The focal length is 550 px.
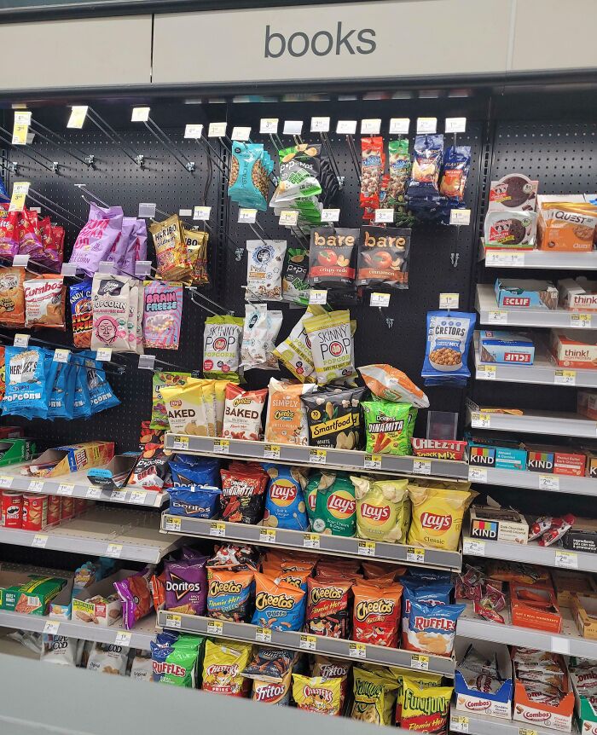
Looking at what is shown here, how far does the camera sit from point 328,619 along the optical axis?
101 inches

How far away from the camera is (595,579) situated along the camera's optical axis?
2717 millimetres

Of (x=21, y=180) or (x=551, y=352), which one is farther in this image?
(x=21, y=180)

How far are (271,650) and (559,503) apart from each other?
1.60 meters

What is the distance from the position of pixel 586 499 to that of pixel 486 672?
0.96m

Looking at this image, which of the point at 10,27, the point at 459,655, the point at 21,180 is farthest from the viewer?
the point at 21,180

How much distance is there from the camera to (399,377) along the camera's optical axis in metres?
2.52

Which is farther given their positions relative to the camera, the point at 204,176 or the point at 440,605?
the point at 204,176

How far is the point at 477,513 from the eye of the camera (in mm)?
2535

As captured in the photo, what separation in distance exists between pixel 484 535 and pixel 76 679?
2.13 metres

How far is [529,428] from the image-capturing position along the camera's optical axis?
235cm

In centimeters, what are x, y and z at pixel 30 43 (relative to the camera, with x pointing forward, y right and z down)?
(216, -105, -127)

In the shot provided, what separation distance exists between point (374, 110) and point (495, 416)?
1618 millimetres

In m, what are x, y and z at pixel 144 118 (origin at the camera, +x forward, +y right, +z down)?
(2.31, -0.65, -1.04)

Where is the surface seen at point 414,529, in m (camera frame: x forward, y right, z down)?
(2.49, 0.53, 0.73)

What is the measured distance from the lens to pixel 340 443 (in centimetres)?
254

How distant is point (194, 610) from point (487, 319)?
1.96 metres

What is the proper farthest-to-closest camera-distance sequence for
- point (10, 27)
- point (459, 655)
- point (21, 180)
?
point (21, 180), point (459, 655), point (10, 27)

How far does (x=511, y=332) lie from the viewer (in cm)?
258

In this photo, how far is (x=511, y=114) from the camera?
2609 millimetres

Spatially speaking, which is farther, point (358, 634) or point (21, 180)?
point (21, 180)

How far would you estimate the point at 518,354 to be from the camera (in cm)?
237

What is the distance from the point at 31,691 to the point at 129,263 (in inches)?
104
